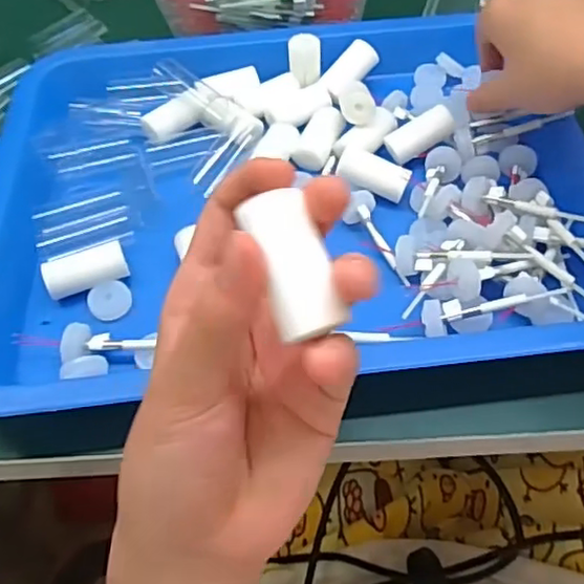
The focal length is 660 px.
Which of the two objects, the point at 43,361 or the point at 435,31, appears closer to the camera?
the point at 43,361

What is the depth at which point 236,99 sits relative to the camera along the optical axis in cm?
41.5

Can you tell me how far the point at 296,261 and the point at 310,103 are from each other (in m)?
0.256

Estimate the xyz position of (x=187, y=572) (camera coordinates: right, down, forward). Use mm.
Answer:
(-33, 90, 223)

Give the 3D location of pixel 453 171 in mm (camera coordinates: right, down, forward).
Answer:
(93, -70, 371)

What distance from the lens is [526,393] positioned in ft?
1.060

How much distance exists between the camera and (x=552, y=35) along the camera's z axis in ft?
0.914

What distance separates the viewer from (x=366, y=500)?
20.23 inches

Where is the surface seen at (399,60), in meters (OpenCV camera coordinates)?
(0.073, -0.156, 0.428)

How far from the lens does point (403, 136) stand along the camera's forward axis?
38.7 centimetres

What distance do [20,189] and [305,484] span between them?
0.244m

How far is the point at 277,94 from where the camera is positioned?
0.415m

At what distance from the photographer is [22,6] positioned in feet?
2.024

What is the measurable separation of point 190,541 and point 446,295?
0.171 m

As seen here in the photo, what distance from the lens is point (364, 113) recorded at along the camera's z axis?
0.385m

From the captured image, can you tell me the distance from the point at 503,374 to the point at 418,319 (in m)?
0.053

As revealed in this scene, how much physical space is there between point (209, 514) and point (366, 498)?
1.067 ft

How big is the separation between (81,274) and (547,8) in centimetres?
26.1

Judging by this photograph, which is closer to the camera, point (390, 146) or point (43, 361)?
point (43, 361)

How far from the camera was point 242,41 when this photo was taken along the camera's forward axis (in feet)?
1.470
